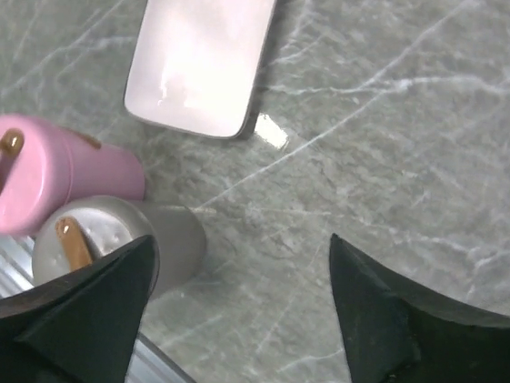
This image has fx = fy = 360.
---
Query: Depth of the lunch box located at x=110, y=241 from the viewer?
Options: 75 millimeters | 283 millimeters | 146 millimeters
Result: 283 millimeters
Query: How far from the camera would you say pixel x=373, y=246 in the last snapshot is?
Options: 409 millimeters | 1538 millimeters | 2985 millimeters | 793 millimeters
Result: 409 millimeters
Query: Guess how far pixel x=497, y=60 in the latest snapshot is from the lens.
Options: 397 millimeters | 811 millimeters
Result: 397 millimeters
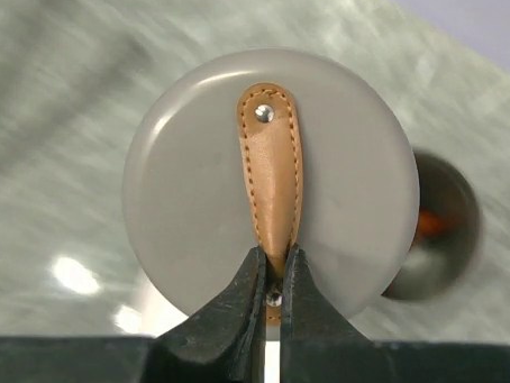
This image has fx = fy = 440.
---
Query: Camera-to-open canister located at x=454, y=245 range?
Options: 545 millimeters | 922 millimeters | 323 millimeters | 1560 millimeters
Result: 323 millimeters
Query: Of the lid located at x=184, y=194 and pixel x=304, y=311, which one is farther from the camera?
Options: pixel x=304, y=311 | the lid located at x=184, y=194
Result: the lid located at x=184, y=194
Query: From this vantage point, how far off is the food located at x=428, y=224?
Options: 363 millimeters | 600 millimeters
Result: 363 millimeters
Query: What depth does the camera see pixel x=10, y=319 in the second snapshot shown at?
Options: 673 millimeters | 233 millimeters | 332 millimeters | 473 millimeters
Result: 473 millimeters
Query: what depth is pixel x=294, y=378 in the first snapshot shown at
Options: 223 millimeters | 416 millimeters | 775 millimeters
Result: 416 millimeters
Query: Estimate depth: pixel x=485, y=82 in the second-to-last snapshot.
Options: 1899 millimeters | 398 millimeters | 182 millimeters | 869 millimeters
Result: 398 millimeters
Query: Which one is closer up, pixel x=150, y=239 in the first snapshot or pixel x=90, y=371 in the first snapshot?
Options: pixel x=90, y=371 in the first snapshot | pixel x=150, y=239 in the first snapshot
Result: pixel x=90, y=371 in the first snapshot
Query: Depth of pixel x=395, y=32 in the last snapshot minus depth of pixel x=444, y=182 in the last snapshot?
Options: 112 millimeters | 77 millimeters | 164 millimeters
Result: 164 millimeters
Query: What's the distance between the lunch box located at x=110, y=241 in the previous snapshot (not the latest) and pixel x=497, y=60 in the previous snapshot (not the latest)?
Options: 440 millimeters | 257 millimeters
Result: 440 millimeters
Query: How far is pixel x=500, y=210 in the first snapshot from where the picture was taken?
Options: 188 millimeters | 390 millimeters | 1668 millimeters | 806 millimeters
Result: 390 millimeters
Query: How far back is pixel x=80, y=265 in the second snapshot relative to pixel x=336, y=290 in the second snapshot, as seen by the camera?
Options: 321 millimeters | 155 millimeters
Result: 321 millimeters
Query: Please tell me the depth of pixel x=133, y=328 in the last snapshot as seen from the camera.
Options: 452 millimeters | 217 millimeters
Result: 452 millimeters
